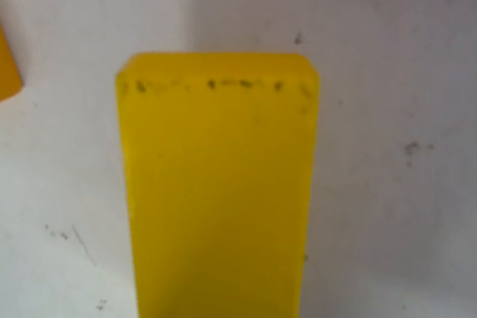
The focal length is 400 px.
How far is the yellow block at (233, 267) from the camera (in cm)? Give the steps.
True span ≈ 2.9 cm
Edges: (134, 267), (302, 267)
Span in pixels = 302 - 134 = 168 px
Distance = focal length × true span / span in pixels = 400 × 2.9 / 168 = 6.9 cm
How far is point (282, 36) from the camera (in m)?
0.076
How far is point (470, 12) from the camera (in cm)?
6.7
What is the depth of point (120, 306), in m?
0.116
